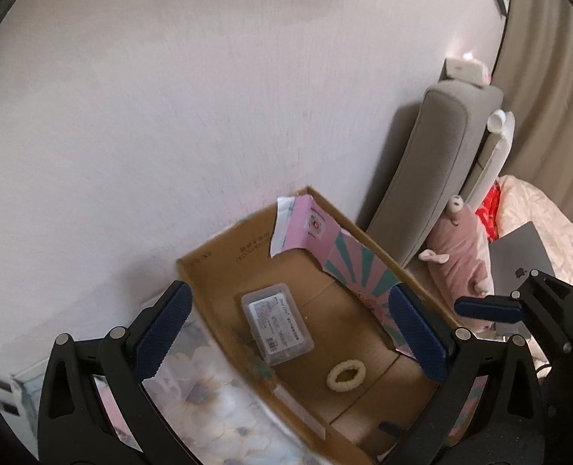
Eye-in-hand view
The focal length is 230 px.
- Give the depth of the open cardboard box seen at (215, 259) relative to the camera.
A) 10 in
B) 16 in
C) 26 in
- A
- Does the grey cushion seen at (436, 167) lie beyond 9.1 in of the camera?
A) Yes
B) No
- A
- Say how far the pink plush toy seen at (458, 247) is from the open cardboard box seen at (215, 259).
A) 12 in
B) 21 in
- B
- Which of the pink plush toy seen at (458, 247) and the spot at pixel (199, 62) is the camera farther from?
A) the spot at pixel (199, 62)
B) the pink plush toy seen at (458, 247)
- B
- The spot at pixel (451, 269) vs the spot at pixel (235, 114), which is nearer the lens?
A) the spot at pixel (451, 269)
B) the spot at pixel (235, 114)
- B
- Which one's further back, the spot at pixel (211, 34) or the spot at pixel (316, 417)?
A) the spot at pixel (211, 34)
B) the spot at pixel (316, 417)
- B
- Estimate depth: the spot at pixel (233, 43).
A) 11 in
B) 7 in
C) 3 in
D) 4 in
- D
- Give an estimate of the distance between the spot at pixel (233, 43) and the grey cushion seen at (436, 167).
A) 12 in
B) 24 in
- A
